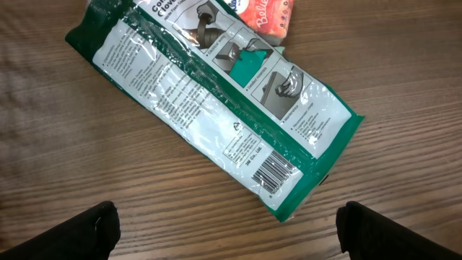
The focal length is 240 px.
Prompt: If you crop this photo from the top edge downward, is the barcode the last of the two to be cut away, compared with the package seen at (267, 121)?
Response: Yes

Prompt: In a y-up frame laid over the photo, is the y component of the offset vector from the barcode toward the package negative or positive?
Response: Positive

